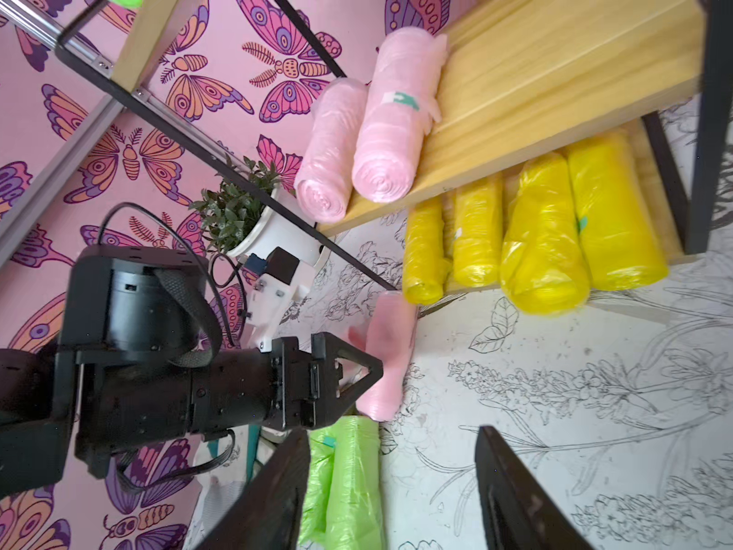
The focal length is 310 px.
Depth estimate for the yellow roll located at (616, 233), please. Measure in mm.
Depth: 250 mm.
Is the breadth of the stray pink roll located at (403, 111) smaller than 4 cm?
no
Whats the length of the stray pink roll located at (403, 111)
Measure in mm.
Around 140 mm, longest side.
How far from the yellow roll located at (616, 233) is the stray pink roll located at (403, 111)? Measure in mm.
That's roughly 193 mm.
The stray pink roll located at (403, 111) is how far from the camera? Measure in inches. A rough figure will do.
I'd estimate 9 in.
